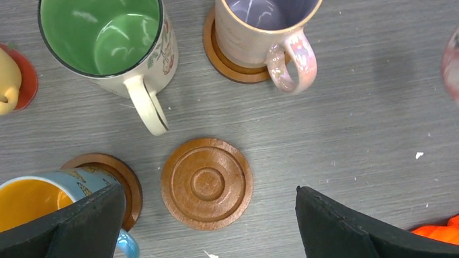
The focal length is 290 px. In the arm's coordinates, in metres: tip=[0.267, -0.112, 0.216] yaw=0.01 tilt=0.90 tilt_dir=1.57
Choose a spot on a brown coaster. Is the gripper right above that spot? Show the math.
Brown coaster: pixel (207, 179)
Spot straight below the gripper: (208, 175)
Offset right in the image ≈ -0.001 m
Offset up in the image ≈ -0.006 m
Image right, in the arm's axes = (cos(yaw), sin(yaw)) = (cos(0.01), sin(0.01)) = (1.000, 0.010)
Image up, in the arm's axes = (-sin(yaw), cos(yaw)) = (-0.010, 1.000)
Move = offset right × image right + offset up × image up = -0.001 × (1.000, 0.010) + (-0.006) × (-0.010, 1.000) = (-0.001, -0.006) m
New position = tip + move = (0.267, -0.112) + (-0.001, -0.006) = (0.266, -0.118) m
Distance to move = √((-0.001)² + (-0.006)²) = 0.006 m
Lined up (within 0.02 m)? 0.006 < 0.02, so yes
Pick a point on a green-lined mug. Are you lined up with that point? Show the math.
Green-lined mug: pixel (108, 35)
Spot straight below the gripper: (208, 175)
Offset right in the image ≈ -0.114 m
Offset up in the image ≈ 0.159 m
Image right, in the arm's axes = (cos(yaw), sin(yaw)) = (cos(0.01), sin(0.01)) = (1.000, 0.010)
Image up, in the arm's axes = (-sin(yaw), cos(yaw)) = (-0.010, 1.000)
Move = offset right × image right + offset up × image up = -0.114 × (1.000, 0.010) + 0.159 × (-0.010, 1.000) = (-0.116, 0.158) m
New position = tip + move = (0.267, -0.112) + (-0.116, 0.158) = (0.151, 0.046) m
Distance to move = √((-0.116)² + 0.158²) = 0.196 m
Lined up (within 0.02 m)? 0.196 ≥ 0.02, so no
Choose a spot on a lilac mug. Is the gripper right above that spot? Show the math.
Lilac mug: pixel (261, 19)
Spot straight below the gripper: (208, 175)
Offset right in the image ≈ 0.061 m
Offset up in the image ≈ 0.183 m
Image right, in the arm's axes = (cos(yaw), sin(yaw)) = (cos(0.01), sin(0.01)) = (1.000, 0.010)
Image up, in the arm's axes = (-sin(yaw), cos(yaw)) = (-0.010, 1.000)
Move = offset right × image right + offset up × image up = 0.061 × (1.000, 0.010) + 0.183 × (-0.010, 1.000) = (0.059, 0.184) m
New position = tip + move = (0.267, -0.112) + (0.059, 0.184) = (0.326, 0.072) m
Distance to move = √(0.059² + 0.184²) = 0.193 m
Lined up (within 0.02 m)? 0.193 ≥ 0.02, so no
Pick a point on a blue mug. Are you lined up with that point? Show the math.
Blue mug: pixel (33, 195)
Spot straight below the gripper: (208, 175)
Offset right in the image ≈ -0.165 m
Offset up in the image ≈ -0.016 m
Image right, in the arm's axes = (cos(yaw), sin(yaw)) = (cos(0.01), sin(0.01)) = (1.000, 0.010)
Image up, in the arm's axes = (-sin(yaw), cos(yaw)) = (-0.010, 1.000)
Move = offset right × image right + offset up × image up = -0.165 × (1.000, 0.010) + (-0.016) × (-0.010, 1.000) = (-0.165, -0.018) m
New position = tip + move = (0.267, -0.112) + (-0.165, -0.018) = (0.102, -0.130) m
Distance to move = √((-0.165)² + (-0.018)²) = 0.166 m
Lined up (within 0.02 m)? 0.166 ≥ 0.02, so no
